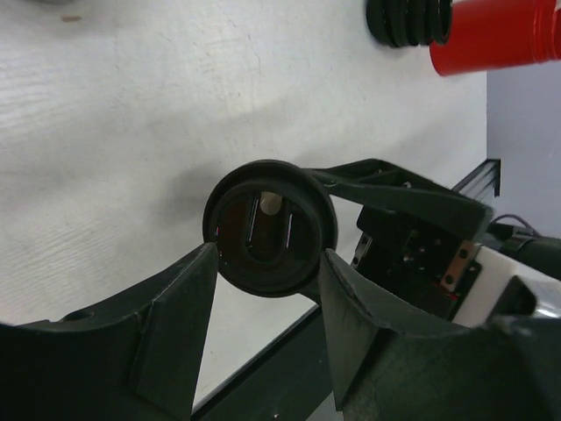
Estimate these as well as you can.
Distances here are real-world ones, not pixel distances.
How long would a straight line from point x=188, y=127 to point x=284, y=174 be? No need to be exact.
Around 12 centimetres.
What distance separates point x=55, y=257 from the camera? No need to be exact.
Somewhere near 24 centimetres.
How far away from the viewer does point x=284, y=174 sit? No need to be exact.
I'd say 21 centimetres.
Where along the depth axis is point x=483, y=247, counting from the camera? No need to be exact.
23 centimetres or so.
